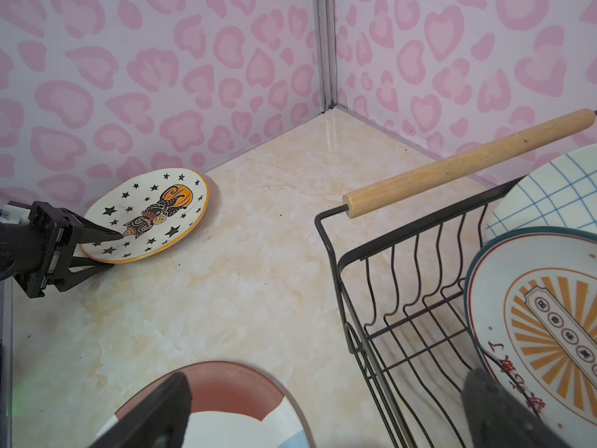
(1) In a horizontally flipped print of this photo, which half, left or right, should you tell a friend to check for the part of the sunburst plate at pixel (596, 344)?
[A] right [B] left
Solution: B
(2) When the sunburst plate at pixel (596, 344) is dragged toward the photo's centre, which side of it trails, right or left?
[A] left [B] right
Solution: B
